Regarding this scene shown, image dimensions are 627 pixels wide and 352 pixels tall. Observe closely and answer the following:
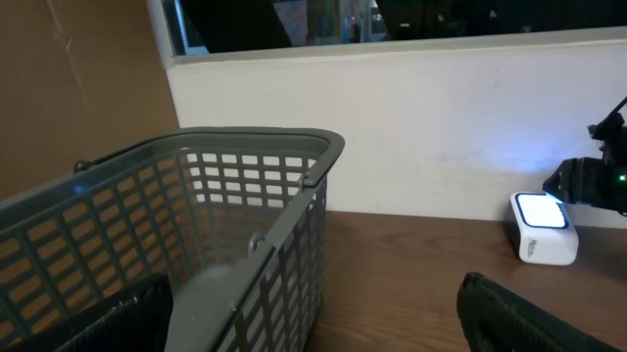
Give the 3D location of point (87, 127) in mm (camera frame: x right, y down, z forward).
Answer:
(-392, -85, 543)

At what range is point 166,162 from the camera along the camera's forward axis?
0.469 meters

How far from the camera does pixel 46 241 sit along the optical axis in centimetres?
32.3

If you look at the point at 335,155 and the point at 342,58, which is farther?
the point at 342,58

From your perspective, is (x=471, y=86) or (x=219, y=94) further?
(x=219, y=94)

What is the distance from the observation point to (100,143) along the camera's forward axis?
565 millimetres

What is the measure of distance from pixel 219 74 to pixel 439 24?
47.0cm

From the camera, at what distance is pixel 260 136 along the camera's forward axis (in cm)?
44.9

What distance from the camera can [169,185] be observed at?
0.476 metres

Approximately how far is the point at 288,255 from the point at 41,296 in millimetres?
262

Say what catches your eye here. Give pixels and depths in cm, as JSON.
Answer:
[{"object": "lit white scanner", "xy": [544, 235], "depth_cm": 54.2}]

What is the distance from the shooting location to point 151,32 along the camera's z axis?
0.677 m

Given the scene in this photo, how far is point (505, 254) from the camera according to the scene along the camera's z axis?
59.2 cm

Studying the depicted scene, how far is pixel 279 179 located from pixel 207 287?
21.8 centimetres

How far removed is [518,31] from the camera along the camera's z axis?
23.30 inches

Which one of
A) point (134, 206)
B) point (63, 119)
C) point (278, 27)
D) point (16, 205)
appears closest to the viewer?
point (16, 205)

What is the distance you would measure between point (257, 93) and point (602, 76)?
0.649 meters

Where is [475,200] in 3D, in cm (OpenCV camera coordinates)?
(34.8, 5.3, 68.8)
